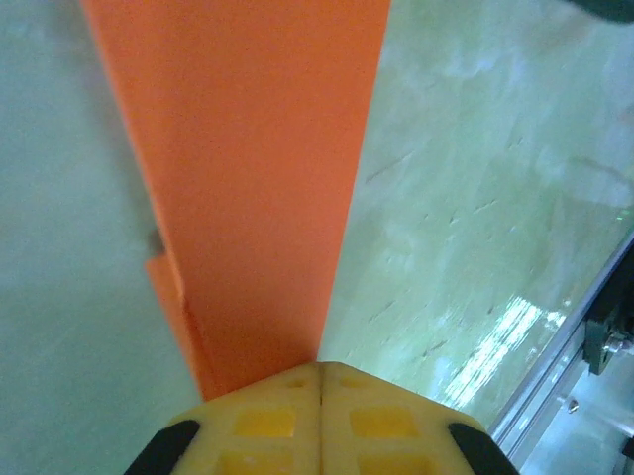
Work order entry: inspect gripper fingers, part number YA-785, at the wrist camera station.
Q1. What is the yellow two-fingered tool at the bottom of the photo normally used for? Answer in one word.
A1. Gripping

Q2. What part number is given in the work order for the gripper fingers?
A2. YA-785

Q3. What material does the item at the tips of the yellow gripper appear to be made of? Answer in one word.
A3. Paper

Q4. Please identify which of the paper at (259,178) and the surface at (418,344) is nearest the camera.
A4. The paper at (259,178)

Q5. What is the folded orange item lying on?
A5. It is lying on a pale greenish, scuffed surface.

